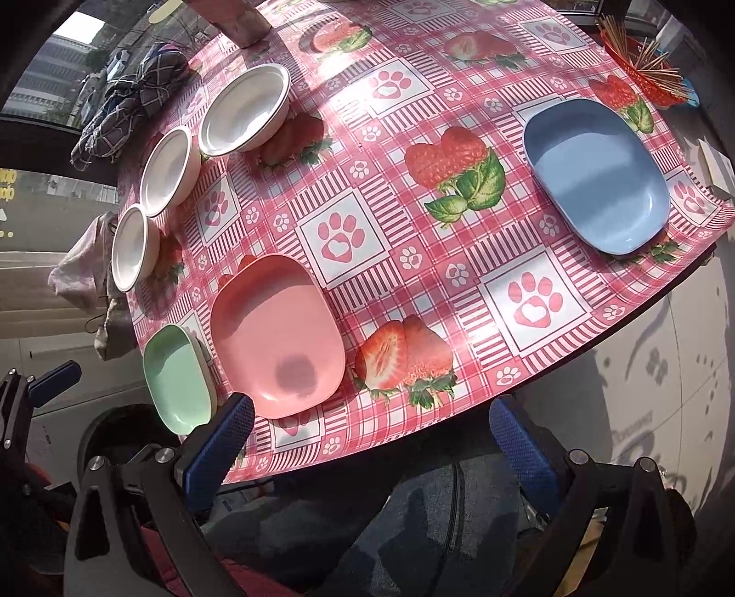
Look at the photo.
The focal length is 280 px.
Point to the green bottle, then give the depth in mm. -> Not in this picture
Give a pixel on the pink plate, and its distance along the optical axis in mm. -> [278, 335], 272 mm
